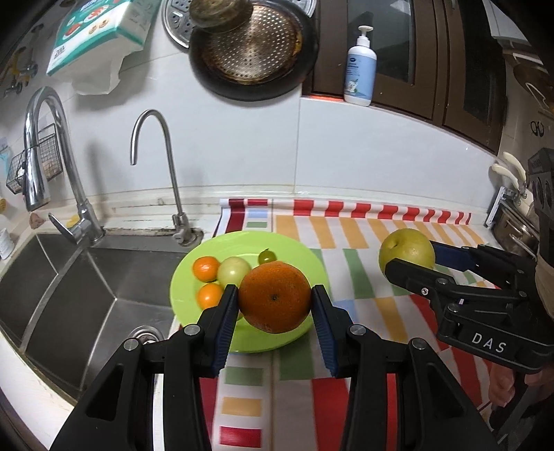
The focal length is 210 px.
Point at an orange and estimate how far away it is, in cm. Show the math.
Pixel: (274, 293)
Edges: (238, 297), (310, 297)
Apparent size = 310 - 238 = 72 px
Physical size ≈ 3.8 cm
Distance = focal length · physical size / apparent size = 210 · 3.8 / 72 = 11.1 cm
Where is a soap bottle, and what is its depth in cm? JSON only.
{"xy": [360, 66], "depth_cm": 28.7}
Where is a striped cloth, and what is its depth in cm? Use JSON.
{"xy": [279, 400], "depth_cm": 17.1}
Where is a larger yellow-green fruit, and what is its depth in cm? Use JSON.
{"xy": [408, 245], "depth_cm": 13.5}
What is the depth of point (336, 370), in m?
0.06
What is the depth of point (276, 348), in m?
0.21
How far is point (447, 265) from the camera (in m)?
0.14
